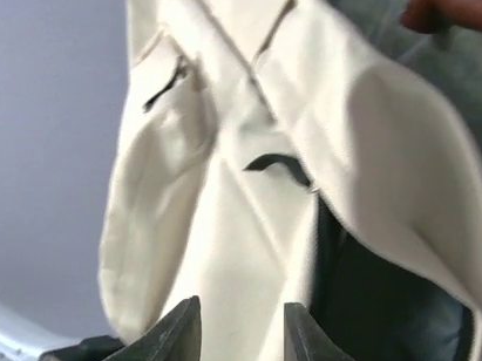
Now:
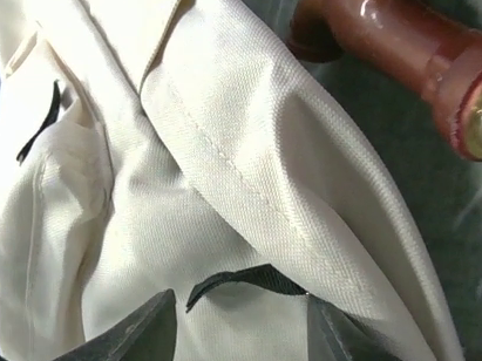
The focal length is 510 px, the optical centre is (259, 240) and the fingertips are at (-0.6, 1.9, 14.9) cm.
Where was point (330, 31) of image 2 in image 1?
[436, 7]
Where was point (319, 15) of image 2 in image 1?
out of view
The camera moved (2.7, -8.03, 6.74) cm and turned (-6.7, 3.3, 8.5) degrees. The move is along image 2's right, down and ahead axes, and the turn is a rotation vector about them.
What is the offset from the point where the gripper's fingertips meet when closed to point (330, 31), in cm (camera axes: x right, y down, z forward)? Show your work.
Same point in image 1: (436, 7)
Lens distortion: small
Without the rotation = (436, 7) rotated by (6.7, -3.3, -8.5) degrees = (372, -88)
Disparity in y = -88 - 31 = -119 px
Pixels from centre = -88 - 240 = -328 px
Depth = (focal length * move down - pixels from centre * move ahead) / disparity = (510 * (-8.03) - (-328) * 6.74) / (-119) = (-4095.3 - (-2210.72)) / (-119) = -1884.58 / (-119) = 15.8 cm
Right of the camera = (x - centre x) * depth / focal length = (330 - 259) * 15.8 / 510 = 2.2 cm
Down from the camera = (y - centre y) * depth / focal length = (31 - 240) * 15.8 / 510 = -6.5 cm
From the fingertips = (right, down, depth) - fingertips = (2.2, -6.5, 15.8) - (-0.6, 1.9, 14.9) = (2.8, -8.4, 0.9) cm
Between the fingers? no
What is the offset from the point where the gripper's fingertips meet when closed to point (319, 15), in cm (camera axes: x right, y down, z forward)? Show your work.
Same point in image 1: out of view, so can't triangulate
Depth ≈ 15.5 cm
Right of the camera = (x - centre x) * depth / focal length = (319 - 259) * 15.5 / 510 = 1.8 cm
Down from the camera = (y - centre y) * depth / focal length = (15 - 240) * 15.5 / 510 = -6.8 cm
From the fingertips = (right, down, depth) - fingertips = (1.8, -6.8, 15.5) - (-0.6, 1.9, 14.9) = (2.4, -8.7, 0.6) cm
Between the fingers? no
